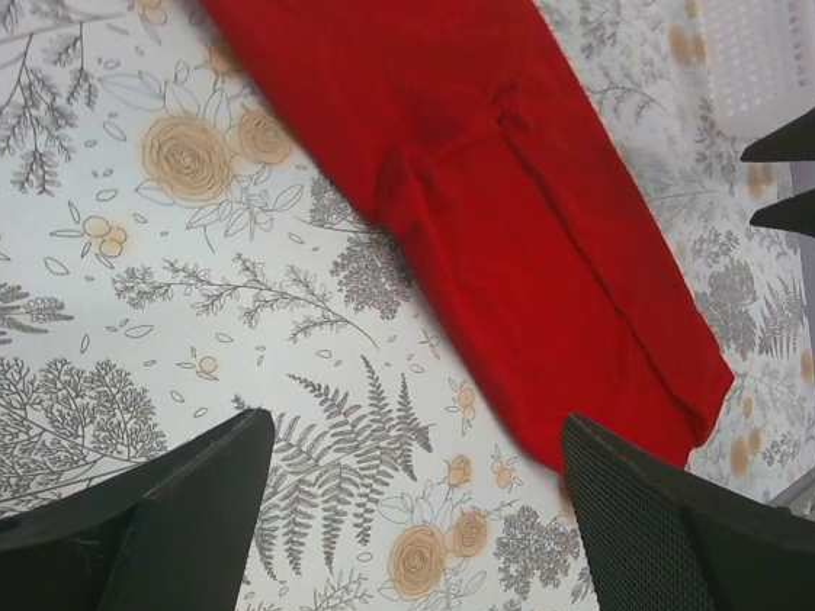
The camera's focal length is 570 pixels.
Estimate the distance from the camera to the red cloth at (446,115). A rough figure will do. Approximately 340 mm
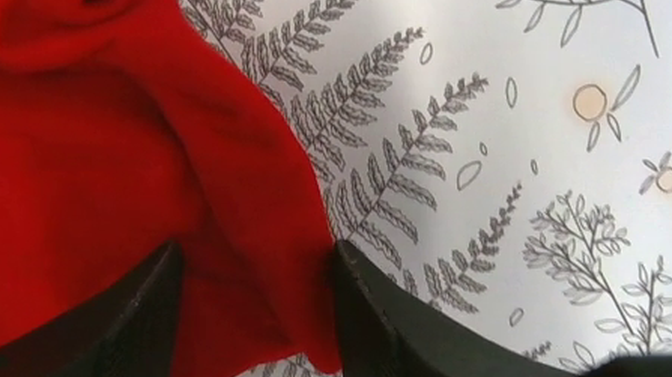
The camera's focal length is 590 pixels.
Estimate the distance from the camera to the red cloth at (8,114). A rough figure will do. Approximately 130 mm
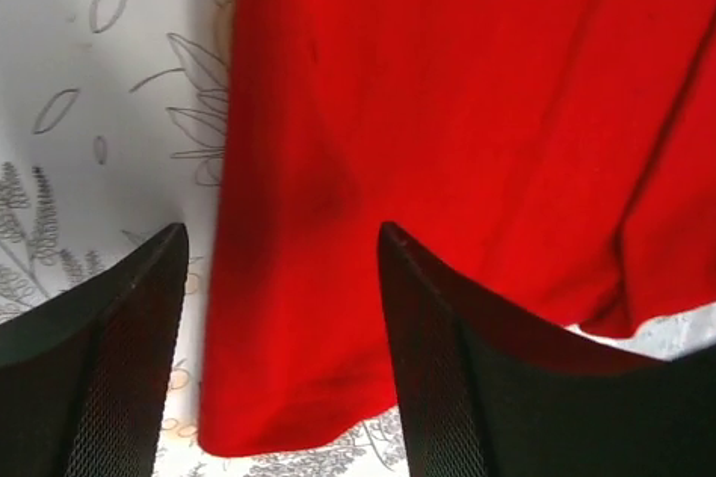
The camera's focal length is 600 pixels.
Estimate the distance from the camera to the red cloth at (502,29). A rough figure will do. Approximately 145 mm
